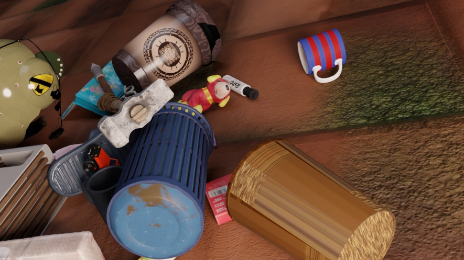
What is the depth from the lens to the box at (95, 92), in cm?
124.4
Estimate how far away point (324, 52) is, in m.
0.938
